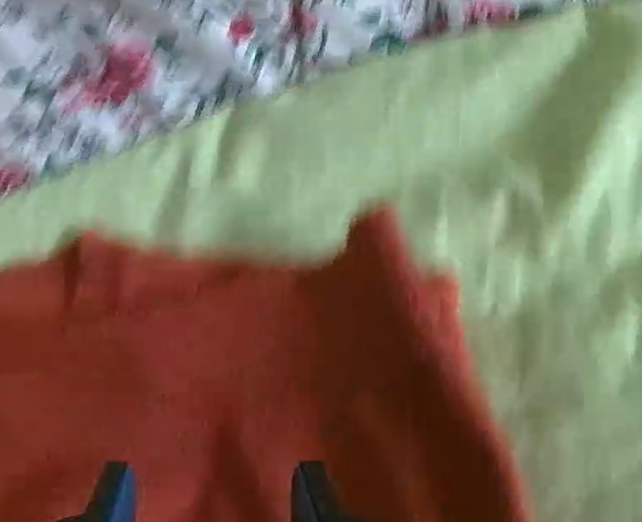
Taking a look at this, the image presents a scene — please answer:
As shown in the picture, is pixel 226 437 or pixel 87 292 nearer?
pixel 226 437

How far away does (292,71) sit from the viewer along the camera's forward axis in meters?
0.236

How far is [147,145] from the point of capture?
25.1cm

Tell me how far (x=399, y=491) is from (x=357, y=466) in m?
0.017

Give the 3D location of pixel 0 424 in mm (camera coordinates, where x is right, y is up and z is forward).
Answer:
(-143, -71, 198)

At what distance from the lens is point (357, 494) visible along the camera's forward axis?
14.9 cm

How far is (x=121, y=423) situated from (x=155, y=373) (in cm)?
2.4

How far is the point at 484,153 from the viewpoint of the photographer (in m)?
0.203

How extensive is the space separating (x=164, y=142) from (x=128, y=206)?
37mm

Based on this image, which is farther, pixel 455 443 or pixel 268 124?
pixel 268 124

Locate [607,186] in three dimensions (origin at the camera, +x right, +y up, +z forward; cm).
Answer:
(11.1, 3.2, 18.0)

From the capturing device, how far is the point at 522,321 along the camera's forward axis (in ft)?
0.589

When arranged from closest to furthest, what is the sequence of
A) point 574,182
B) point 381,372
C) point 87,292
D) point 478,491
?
point 478,491
point 381,372
point 574,182
point 87,292

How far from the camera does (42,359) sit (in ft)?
0.680

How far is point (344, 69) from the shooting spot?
23.3 cm

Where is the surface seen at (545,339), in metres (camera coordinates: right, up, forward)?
(0.080, -0.024, 0.172)

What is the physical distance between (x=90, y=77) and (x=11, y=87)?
0.138 feet

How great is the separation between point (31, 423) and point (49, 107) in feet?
0.517

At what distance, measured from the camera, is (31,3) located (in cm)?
19.0

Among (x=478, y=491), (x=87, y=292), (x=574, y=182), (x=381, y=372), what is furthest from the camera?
(x=87, y=292)

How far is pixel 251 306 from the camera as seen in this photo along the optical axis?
0.204 metres

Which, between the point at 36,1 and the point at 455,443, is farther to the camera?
the point at 36,1

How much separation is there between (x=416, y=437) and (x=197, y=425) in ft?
0.268
